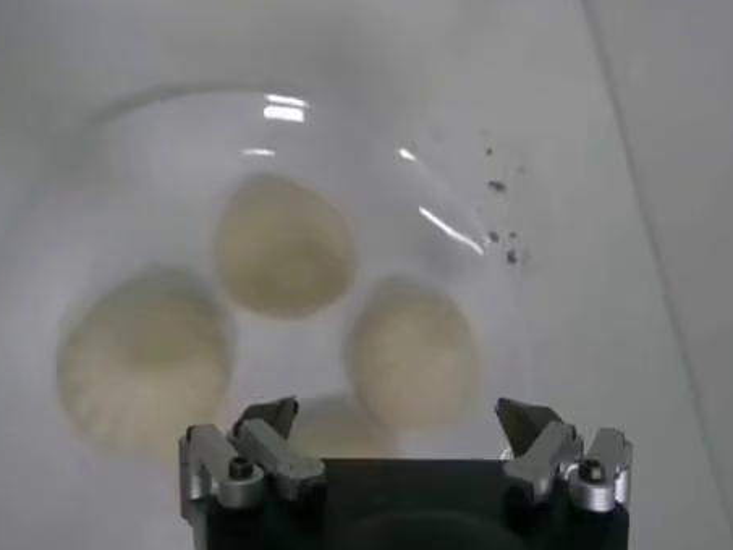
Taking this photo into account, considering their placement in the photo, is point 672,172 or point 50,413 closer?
point 50,413

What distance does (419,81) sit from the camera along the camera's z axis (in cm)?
39.9

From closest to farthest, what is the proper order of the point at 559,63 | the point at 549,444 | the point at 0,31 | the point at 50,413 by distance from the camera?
the point at 549,444
the point at 50,413
the point at 0,31
the point at 559,63

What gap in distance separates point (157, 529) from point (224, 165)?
20.3 centimetres

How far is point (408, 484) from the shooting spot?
15.2cm

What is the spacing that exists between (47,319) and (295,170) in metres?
0.16

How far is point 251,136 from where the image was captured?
323mm

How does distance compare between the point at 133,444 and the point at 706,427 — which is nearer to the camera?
the point at 133,444

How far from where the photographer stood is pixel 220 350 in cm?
30.0

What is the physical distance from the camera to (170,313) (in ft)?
0.96

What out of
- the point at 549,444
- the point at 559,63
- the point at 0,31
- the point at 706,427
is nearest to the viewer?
the point at 549,444

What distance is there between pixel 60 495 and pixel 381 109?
0.999 feet

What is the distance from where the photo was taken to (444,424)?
34.0 cm

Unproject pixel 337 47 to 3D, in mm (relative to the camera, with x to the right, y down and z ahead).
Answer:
(-21, -162, 380)

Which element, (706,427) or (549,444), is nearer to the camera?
(549,444)

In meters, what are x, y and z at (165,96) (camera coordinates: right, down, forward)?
(-0.123, -0.110, 0.328)

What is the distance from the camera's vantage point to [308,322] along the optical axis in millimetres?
324

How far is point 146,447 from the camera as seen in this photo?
27.6 cm

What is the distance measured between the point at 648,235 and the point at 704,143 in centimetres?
8.8

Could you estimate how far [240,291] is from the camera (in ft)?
1.02

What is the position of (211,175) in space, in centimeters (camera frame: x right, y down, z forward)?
(-9.1, -5.8, 31.4)

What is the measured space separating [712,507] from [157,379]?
418 millimetres

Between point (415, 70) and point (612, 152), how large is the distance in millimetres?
190
